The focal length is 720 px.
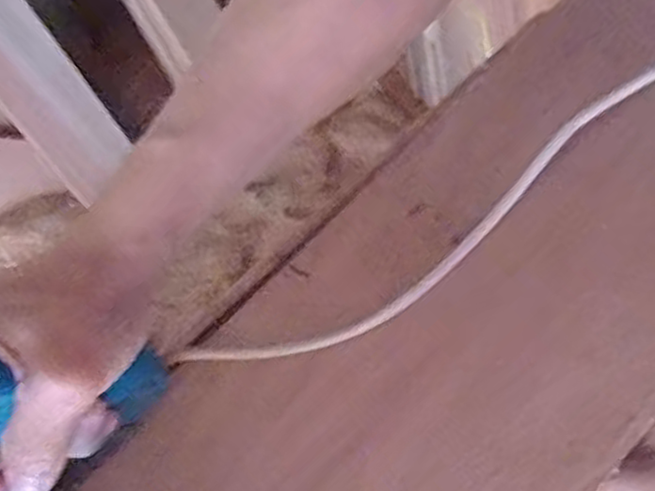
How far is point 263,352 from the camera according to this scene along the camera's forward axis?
39.8 cm

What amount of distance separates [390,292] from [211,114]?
154mm

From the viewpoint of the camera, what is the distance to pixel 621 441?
0.377 meters

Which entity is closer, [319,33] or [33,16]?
[319,33]

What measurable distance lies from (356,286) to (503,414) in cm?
11.1

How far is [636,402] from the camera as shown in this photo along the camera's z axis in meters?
0.385

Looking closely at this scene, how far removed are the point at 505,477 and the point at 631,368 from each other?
3.68 inches

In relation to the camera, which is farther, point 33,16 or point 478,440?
point 33,16

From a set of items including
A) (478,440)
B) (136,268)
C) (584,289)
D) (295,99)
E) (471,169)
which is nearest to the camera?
(136,268)

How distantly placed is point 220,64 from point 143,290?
106mm

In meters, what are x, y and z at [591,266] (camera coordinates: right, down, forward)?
(0.153, 0.014, 0.425)

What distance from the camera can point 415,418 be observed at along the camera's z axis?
38.8cm

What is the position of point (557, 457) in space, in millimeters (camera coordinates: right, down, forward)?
(121, 112, 372)

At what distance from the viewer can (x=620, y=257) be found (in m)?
0.428

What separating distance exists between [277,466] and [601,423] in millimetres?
174

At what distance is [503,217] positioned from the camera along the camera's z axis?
0.439 m

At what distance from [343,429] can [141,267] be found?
14.6 cm

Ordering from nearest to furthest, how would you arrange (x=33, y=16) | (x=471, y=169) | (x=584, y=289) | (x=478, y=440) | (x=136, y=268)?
(x=136, y=268) < (x=478, y=440) < (x=584, y=289) < (x=471, y=169) < (x=33, y=16)

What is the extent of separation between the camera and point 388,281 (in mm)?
426

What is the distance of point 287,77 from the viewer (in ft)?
1.113

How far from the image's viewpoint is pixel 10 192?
3.470 ft

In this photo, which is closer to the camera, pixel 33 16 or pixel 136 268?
pixel 136 268

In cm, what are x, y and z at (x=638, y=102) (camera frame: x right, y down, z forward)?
(19.4, -8.7, 47.2)
